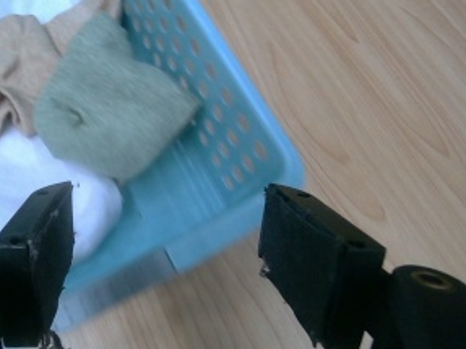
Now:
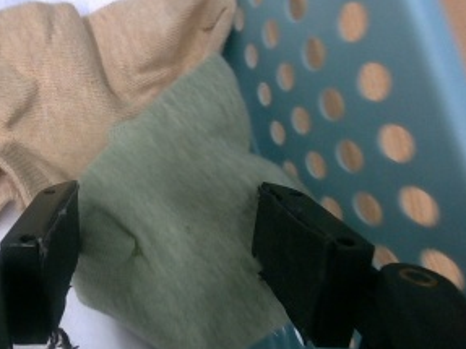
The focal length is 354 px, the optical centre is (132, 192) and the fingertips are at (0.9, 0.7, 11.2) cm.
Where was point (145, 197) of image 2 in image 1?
[80, 91]
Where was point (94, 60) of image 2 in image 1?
[50, 41]
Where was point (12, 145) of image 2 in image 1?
[7, 86]
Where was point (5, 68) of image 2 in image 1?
[0, 50]
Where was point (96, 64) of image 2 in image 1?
[51, 43]
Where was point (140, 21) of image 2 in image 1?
[73, 19]
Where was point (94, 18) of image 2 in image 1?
[49, 25]
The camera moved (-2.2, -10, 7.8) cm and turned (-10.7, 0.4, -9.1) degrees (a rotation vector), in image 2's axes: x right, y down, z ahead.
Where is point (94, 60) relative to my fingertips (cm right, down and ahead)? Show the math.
Match in image 1: (50, 41)
Lens distortion: small
Without the rotation = (50, 41) rotated by (10.7, -0.4, 9.1) degrees = (72, -58)
Disparity in y = -58 - 60 = -118 px
Pixels from centre = -58 - 192 = -250 px
Depth = (focal length × move down - pixels from centre × move ahead) / disparity = (354 × (-10) - (-250) × 7.8) / (-118) = (-3540 - (-1950)) / (-118) = -1590 / (-118) = 13.5 cm
Right of the camera = (x - centre x) × depth / focal length = (94 - 132) × 13.5 / 354 = -1.4 cm
Down from the camera = (y - centre y) × depth / focal length = (60 - 192) × 13.5 / 354 = -5.0 cm
Offset = (right, down, depth) - fingertips = (-1.4, -5.0, 13.5) - (0.9, 0.7, 11.2) = (-2.3, -5.7, 2.3) cm
Is that point where the fingertips would close? no
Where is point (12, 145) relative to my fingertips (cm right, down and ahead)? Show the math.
Match in image 1: (7, 86)
Lens distortion: small
Without the rotation = (7, 86) rotated by (10.7, -0.4, 9.1) degrees = (19, -12)
Disparity in y = -12 - 145 = -157 px
Pixels from centre = -12 - 192 = -204 px
Depth = (focal length × move down - pixels from centre × move ahead) / disparity = (354 × (-10) - (-204) × 7.8) / (-157) = (-3540 - (-1591.2)) / (-157) = -1948.8 / (-157) = 12.4 cm
Right of the camera = (x - centre x) × depth / focal length = (12 - 132) × 12.4 / 354 = -4.2 cm
Down from the camera = (y - centre y) × depth / focal length = (145 - 192) × 12.4 / 354 = -1.6 cm
Offset = (right, down, depth) - fingertips = (-4.2, -1.6, 12.4) - (0.9, 0.7, 11.2) = (-5.1, -2.3, 1.2) cm
Is that point where the fingertips would close? no
